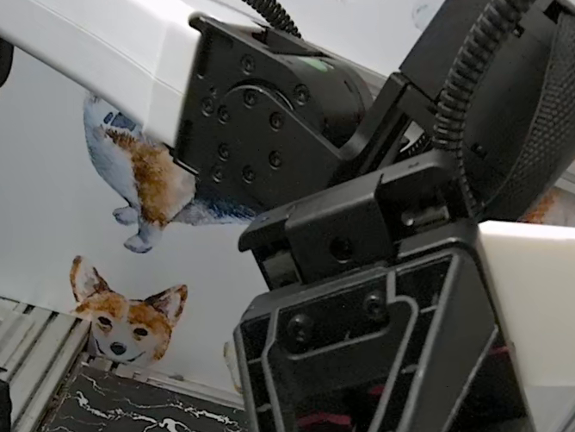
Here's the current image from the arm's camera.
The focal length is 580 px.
The depth of the spot at pixel (x=101, y=381) is 72 cm.
Measured from the camera, the closer of the spot at pixel (x=26, y=10) and the spot at pixel (x=473, y=328) is the spot at pixel (x=473, y=328).
Along the camera's viewing axis, the spot at pixel (x=558, y=67) is 19 cm out.
The distance of the spot at pixel (x=72, y=121) from the spot at pixel (x=319, y=309) is about 63 cm.
